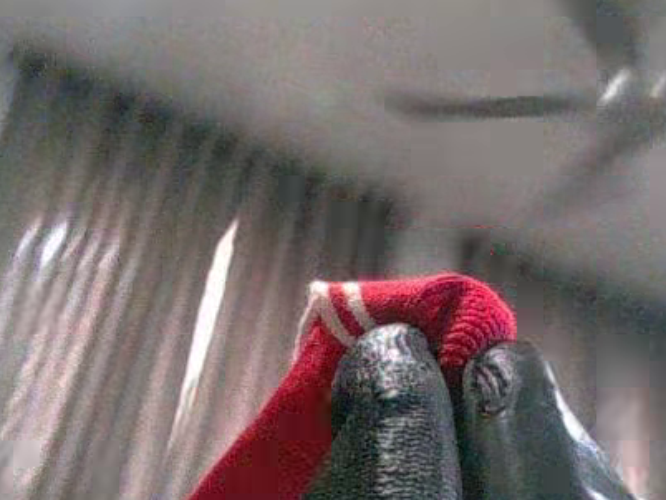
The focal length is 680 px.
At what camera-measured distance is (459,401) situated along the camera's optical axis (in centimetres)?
8.0

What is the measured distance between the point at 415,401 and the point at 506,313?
3.0 cm

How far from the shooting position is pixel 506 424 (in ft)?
0.228

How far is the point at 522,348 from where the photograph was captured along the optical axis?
8.2 centimetres

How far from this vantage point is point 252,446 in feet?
0.354

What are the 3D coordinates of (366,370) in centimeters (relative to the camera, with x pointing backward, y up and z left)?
(-7.7, -1.4, -0.4)

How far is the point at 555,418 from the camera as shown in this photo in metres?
0.070

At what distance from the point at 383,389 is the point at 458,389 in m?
0.014

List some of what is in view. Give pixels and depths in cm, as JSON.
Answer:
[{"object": "garment", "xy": [401, 308], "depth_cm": 9.9}]

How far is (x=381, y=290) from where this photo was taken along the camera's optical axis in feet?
0.353

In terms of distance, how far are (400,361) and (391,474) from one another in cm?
1.8

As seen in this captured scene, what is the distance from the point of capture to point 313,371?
0.351ft

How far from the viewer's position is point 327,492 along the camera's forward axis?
0.206 ft

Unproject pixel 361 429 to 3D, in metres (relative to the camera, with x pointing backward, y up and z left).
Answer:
(-0.068, -0.019, -0.003)
